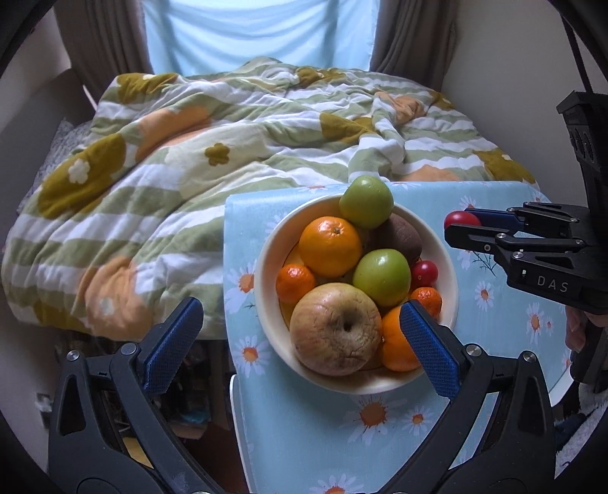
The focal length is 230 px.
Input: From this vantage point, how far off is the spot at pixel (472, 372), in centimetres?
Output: 5 centimetres
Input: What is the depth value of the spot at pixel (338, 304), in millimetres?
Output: 155 millimetres
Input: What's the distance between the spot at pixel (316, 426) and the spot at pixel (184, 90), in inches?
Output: 33 inches
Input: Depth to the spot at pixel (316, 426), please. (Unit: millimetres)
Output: 158 millimetres
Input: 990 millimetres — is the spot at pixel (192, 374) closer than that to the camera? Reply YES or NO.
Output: YES
